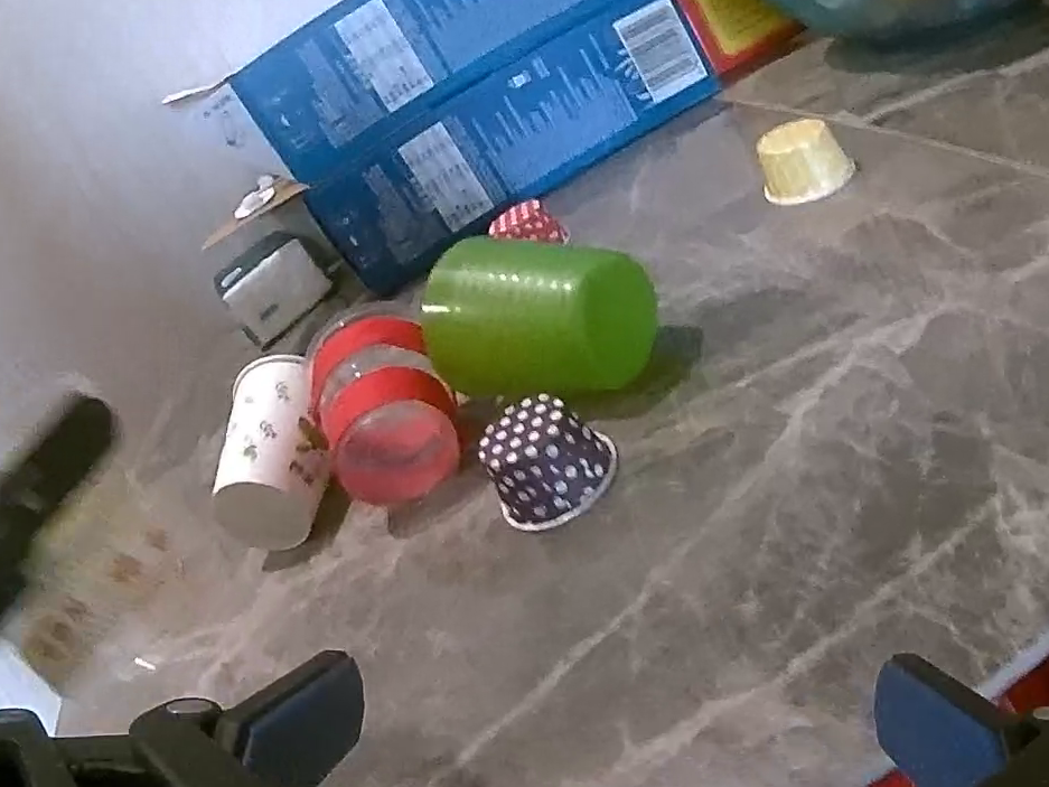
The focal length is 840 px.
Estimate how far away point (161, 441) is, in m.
0.678
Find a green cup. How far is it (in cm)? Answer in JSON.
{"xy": [508, 315], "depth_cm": 33.2}
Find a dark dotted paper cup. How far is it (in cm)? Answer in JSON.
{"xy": [546, 461], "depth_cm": 29.8}
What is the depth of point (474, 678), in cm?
26.9
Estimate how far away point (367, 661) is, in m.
0.303
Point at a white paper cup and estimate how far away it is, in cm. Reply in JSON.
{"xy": [272, 457], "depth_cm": 37.6}
